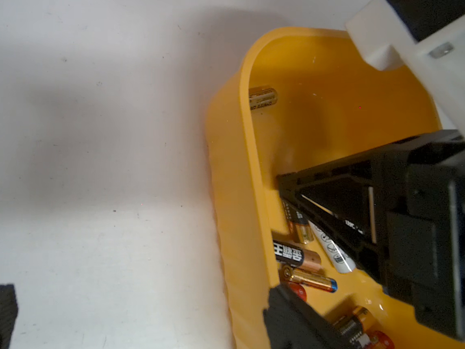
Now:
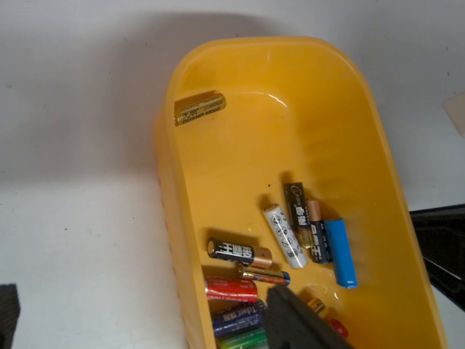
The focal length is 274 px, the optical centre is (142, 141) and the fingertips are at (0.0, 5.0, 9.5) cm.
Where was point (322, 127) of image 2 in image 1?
[372, 130]
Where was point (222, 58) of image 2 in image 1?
[284, 48]
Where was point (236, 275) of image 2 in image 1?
[283, 277]
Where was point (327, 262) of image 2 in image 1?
[371, 270]
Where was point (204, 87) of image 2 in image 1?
[257, 80]
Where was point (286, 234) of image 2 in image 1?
[333, 240]
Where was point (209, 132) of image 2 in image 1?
[262, 127]
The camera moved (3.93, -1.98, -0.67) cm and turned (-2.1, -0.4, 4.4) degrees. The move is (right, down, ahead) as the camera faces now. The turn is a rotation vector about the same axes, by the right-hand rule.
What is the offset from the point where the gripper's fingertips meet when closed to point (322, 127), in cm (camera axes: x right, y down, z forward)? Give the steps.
Same point in image 1: (372, 130)
Lens distortion: small
Corrected for the turn = (372, 130) rotated by (2.1, 0.4, -4.4) degrees = (374, 102)
Shift in x = 374 - 322 = 52 px
Pixels from centre = 374 - 142 = 232 px
Depth = (focal length · move right - pixels from centre · move ahead) / shift = (274 · 3.93 - 232 · (-0.67)) / 52 = (1076.82 - (-155.44)) / 52 = 1232.26 / 52 = 23.7 cm
Right of the camera = (x - centre x) · depth / focal length = (322 - 142) · 23.7 / 274 = 15.6 cm
Down from the camera = (y - centre y) · depth / focal length = (127 - 141) · 23.7 / 274 = -1.2 cm
Offset = (right, down, depth) - fingertips = (15.6, -1.2, 23.7) - (0.0, 5.0, 9.5) = (15.6, -6.2, 14.2) cm
Would closing now pinch that exact spot? no
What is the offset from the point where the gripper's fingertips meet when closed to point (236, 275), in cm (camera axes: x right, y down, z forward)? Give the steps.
Same point in image 1: (283, 277)
Lens distortion: small
Corrected for the turn = (283, 277) rotated by (2.1, 0.4, -4.4) degrees = (293, 254)
Shift in x = 293 - 236 = 57 px
Pixels from centre = 293 - 142 = 151 px
Depth = (focal length · move right - pixels from centre · move ahead) / shift = (274 · 3.93 - 151 · (-0.67)) / 57 = (1076.82 - (-101.17)) / 57 = 1177.99 / 57 = 20.7 cm
Right of the camera ≈ 7.1 cm
Down from the camera ≈ 9.5 cm
Offset = (right, down, depth) - fingertips = (7.1, 9.5, 20.7) - (0.0, 5.0, 9.5) = (7.1, 4.5, 11.2) cm
Would closing now pinch that exact spot? no
